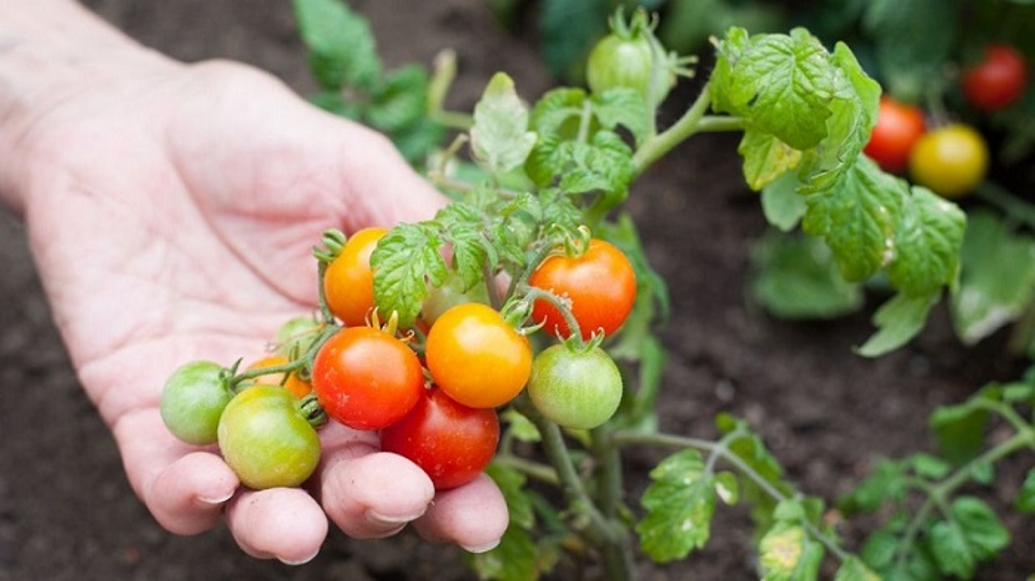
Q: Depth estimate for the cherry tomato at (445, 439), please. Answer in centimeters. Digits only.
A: 41.8
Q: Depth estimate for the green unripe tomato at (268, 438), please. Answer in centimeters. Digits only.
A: 41.5
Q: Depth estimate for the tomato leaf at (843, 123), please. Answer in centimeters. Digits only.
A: 42.2
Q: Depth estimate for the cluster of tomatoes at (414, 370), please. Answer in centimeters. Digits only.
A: 41.0
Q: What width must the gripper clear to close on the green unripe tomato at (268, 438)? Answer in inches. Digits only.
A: 1.0
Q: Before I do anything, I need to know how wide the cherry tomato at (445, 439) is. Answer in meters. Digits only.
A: 0.027
